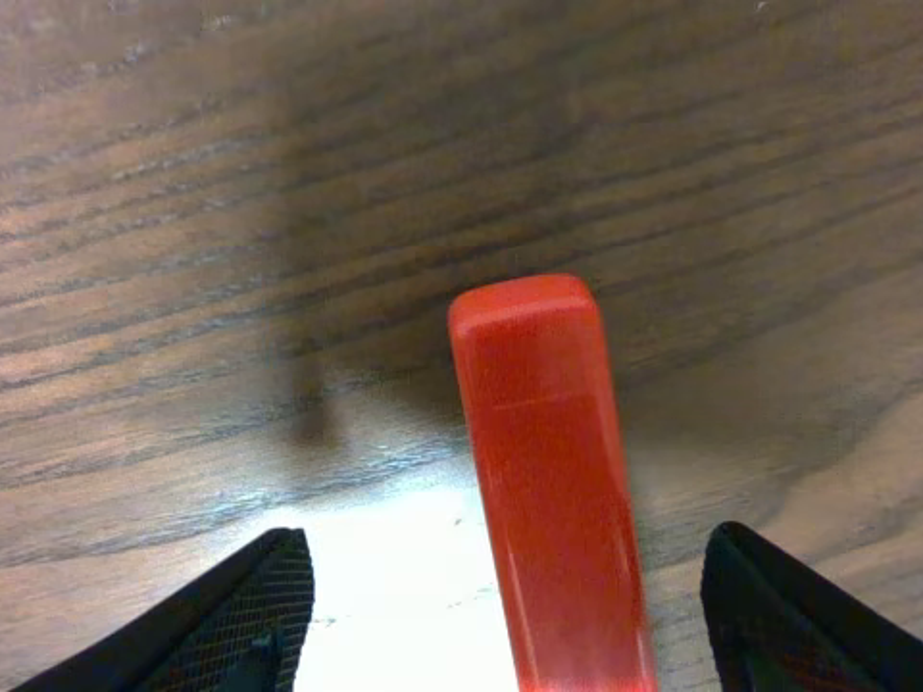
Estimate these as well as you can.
Please say distance from gripper finger tip until the red highlighter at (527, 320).
Roughly 4.0 centimetres.
